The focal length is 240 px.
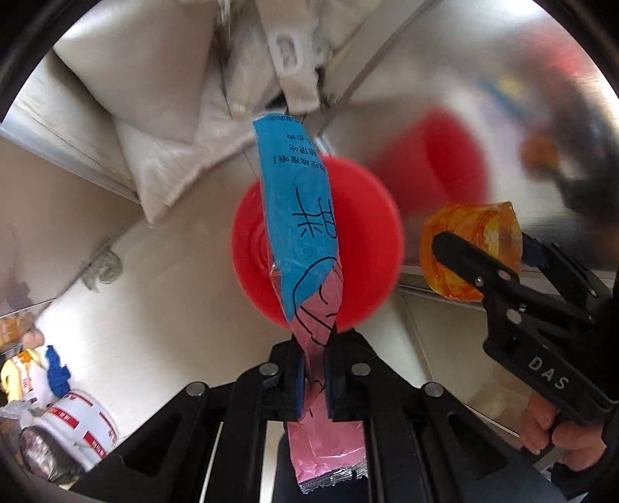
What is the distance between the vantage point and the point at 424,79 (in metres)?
0.176

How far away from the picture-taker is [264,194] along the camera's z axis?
0.367 feet

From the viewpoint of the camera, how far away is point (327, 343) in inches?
3.70

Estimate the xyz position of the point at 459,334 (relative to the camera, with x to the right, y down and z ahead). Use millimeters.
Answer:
(287, 147, 383)

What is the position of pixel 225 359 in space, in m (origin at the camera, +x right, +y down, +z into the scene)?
(-0.206, 0.236, 0.492)

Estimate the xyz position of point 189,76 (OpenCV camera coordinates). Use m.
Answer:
(-0.160, -0.237, 0.203)

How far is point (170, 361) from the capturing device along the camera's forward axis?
0.453 meters

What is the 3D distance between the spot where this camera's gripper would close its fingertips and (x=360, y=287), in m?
0.224

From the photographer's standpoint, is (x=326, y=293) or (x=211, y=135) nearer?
(x=326, y=293)

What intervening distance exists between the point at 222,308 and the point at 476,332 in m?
0.512

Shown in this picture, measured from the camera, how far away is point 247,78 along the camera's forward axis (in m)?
0.266

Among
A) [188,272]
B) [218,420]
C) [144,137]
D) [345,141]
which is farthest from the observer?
[188,272]

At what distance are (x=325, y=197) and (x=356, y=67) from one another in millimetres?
246

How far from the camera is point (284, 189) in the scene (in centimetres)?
10.9

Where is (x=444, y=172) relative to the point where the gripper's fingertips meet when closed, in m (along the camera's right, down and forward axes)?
(0.160, -0.141, 0.111)

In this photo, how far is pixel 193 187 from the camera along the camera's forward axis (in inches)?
17.95

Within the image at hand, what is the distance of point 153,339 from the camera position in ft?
1.444

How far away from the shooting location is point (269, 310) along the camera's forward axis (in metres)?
0.261

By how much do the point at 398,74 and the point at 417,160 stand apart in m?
0.118

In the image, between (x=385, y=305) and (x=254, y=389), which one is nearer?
(x=254, y=389)

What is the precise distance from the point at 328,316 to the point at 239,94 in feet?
1.203

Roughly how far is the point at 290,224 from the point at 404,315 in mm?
558

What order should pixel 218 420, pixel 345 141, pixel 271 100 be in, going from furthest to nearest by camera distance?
pixel 345 141, pixel 271 100, pixel 218 420

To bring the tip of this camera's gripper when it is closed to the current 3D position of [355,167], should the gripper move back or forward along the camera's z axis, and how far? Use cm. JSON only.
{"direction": "forward", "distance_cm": 14.6}

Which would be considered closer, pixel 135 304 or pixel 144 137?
pixel 144 137

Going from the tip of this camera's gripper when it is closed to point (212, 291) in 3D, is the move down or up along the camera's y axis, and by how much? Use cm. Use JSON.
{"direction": "down", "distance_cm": 3.5}

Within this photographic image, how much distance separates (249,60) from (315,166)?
27.8 cm
